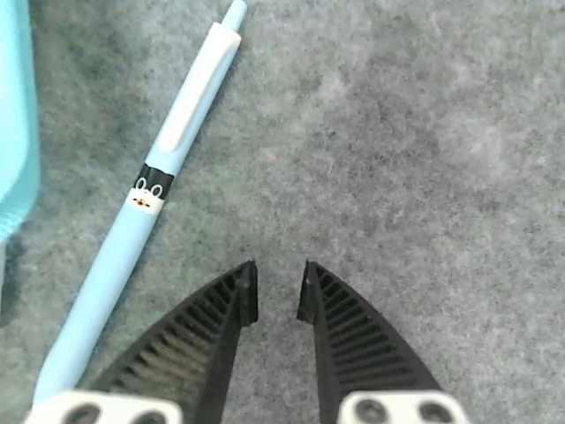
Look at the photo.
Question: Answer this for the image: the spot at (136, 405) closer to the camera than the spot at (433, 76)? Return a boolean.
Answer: true

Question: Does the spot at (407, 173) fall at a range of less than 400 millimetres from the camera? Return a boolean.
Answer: true

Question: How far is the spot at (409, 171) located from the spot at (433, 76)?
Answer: 38 millimetres

